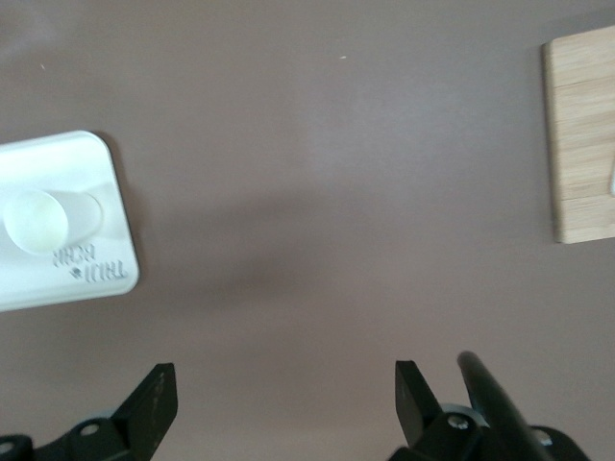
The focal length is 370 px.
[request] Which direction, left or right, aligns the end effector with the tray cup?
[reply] left
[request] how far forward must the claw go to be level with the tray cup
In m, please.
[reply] 0.299
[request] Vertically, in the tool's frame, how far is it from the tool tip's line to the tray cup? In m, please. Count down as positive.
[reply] -0.041
